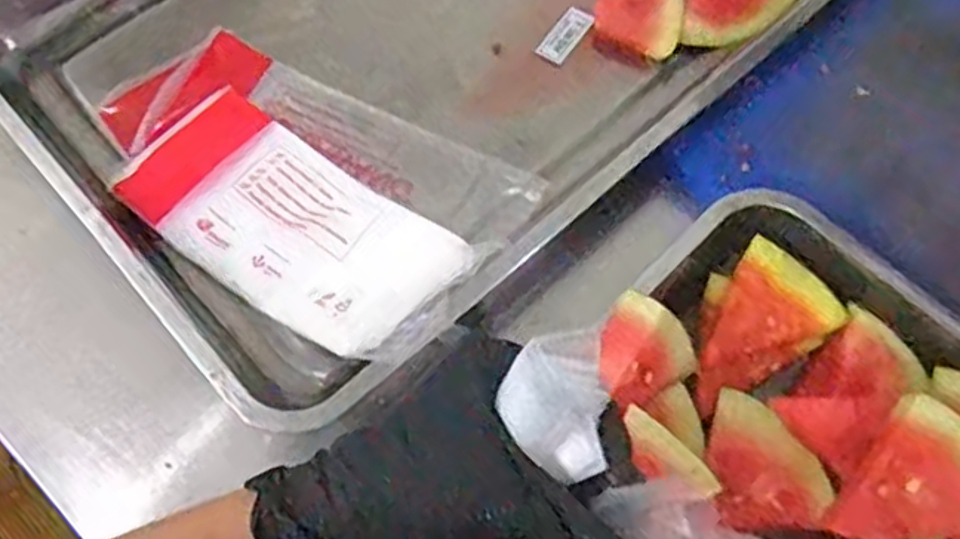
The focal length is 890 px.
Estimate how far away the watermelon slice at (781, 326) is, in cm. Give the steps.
Edges: (698, 406), (827, 286)
Physical size ≈ 9.9 cm
Size in the image = √((827 - 698)² + (406 - 286)²) = 176 px
Depth = focal length · physical size / size in the image = 890 · 9.9 / 176 = 50.1 cm
